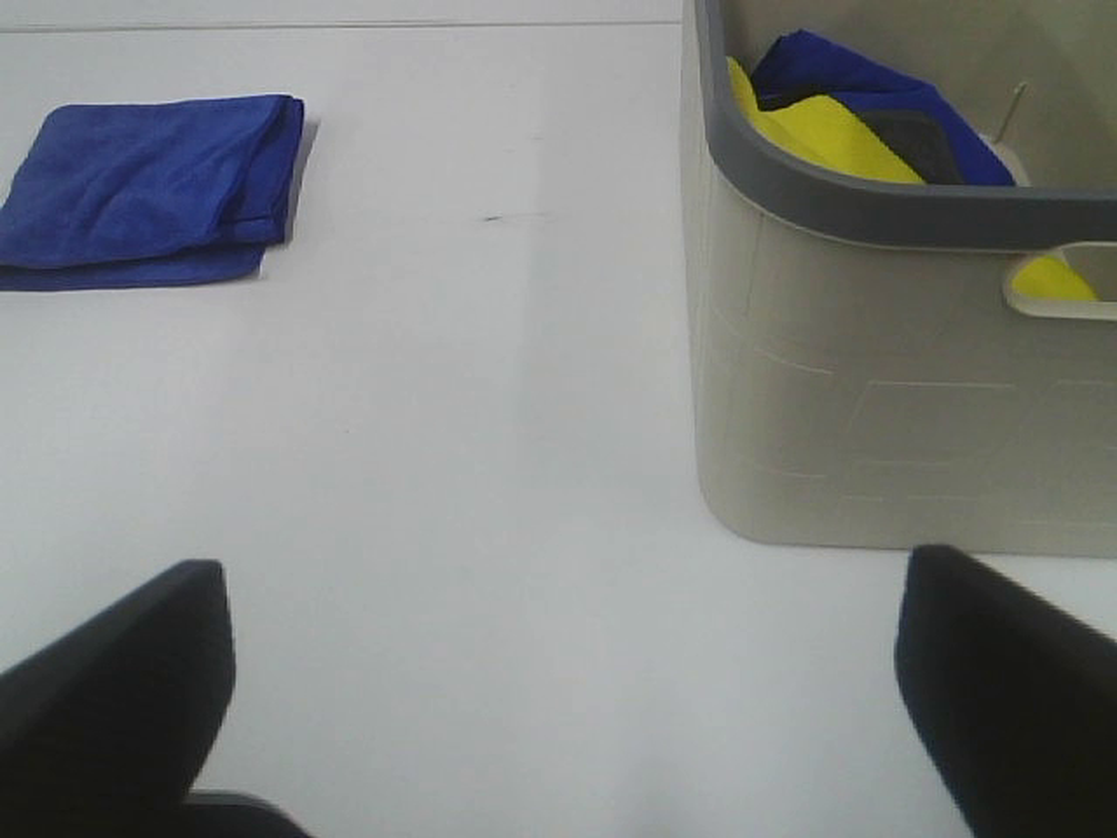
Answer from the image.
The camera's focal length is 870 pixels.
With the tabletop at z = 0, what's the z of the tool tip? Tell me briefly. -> To bring its tips level with the tabletop, the hand must descend 24.3 cm.
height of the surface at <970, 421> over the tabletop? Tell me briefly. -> Measured up from the tabletop, the surface at <970, 421> is at 11.2 cm.
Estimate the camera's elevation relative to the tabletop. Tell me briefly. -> The lens's height over the tabletop is 35.6 cm.
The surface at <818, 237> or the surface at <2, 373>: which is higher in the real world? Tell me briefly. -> Of the surface at <818, 237> and the surface at <2, 373>, the surface at <818, 237> is higher.
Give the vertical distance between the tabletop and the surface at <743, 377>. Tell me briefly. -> Measured up from the tabletop, the surface at <743, 377> is at 11.7 cm.
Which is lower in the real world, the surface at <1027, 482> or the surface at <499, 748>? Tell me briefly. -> Of the surface at <1027, 482> and the surface at <499, 748>, the surface at <499, 748> is lower.
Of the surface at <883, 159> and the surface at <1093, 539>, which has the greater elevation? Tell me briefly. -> The one that's higher is the surface at <883, 159>.
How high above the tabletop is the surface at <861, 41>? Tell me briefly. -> The surface at <861, 41> is 6.3 cm above the tabletop.
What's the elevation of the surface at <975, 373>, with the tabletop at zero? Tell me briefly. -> The surface at <975, 373> is 13.9 cm above the tabletop.
